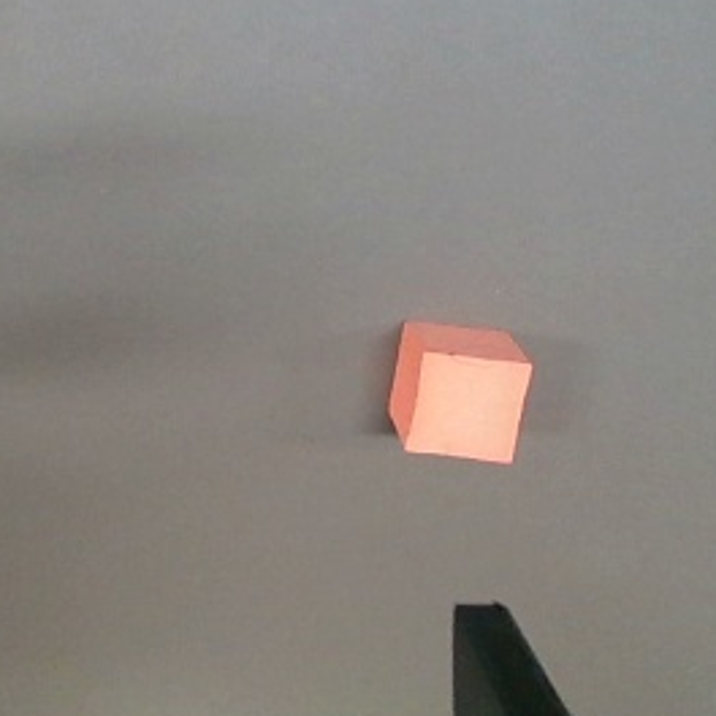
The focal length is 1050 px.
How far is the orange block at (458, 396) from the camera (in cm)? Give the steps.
Actual size ≈ 7.4 cm
Edge pixels: (451, 455), (468, 329)
Size in the image = sqrt((468 - 451)^2 + (455 - 329)^2) = 127 px
Depth = focal length * actual size / size in the image = 1050 * 7.4 / 127 = 61.2 cm
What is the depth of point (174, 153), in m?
0.610
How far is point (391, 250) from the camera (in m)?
0.621
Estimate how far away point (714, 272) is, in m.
0.618
